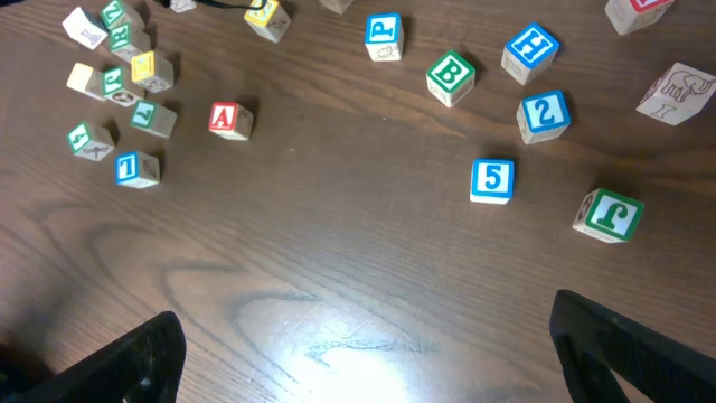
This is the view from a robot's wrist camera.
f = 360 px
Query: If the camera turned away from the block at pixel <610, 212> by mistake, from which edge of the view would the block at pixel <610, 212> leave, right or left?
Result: Right.
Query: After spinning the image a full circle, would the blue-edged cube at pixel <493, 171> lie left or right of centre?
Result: Right.
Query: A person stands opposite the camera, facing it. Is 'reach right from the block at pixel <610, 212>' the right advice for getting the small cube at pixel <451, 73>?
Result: Yes.
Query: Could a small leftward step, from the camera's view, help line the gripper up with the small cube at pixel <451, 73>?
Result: No.
